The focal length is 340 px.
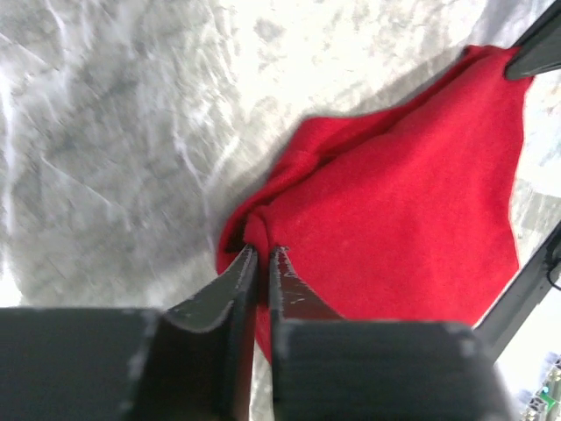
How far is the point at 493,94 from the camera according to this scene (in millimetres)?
231

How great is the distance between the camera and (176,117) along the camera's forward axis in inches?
5.40

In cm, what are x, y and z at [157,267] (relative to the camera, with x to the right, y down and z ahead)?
(-5.4, 2.4, 15.2)

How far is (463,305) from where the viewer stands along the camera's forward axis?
28.3cm

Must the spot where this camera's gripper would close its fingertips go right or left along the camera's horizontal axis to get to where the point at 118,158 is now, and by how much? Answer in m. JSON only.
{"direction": "left", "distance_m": 0.055}

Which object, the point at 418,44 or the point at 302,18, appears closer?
the point at 302,18

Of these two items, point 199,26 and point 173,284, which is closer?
point 199,26

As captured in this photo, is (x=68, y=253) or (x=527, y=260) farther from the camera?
(x=527, y=260)

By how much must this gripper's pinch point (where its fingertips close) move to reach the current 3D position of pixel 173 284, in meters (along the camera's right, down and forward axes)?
(-0.043, 0.016, 0.010)

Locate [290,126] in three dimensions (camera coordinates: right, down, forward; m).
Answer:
(0.006, -0.043, 0.170)

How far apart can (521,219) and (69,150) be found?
1.455 ft

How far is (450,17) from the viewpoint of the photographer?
213 millimetres

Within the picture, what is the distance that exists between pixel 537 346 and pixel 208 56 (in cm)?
78.6

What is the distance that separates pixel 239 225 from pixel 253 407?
5.18 inches

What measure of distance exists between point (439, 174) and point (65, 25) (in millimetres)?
210

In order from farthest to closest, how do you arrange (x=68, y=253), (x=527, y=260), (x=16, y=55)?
(x=527, y=260) → (x=68, y=253) → (x=16, y=55)

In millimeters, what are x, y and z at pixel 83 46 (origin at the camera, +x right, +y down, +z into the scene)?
(-65, -55, 113)

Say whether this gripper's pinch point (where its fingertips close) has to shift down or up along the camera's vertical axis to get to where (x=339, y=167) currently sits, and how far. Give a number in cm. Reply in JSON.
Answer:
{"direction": "up", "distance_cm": 4.1}

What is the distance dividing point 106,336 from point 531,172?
441 millimetres

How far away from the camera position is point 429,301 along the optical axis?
248mm

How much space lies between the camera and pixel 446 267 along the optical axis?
9.95 inches

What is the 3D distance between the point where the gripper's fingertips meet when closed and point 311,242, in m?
0.032

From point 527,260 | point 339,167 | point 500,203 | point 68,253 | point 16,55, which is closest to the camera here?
point 16,55

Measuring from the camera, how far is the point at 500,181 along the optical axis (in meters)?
0.265

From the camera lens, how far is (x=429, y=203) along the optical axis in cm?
22.4

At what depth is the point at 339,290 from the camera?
0.642ft

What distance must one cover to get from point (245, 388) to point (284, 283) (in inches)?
1.18
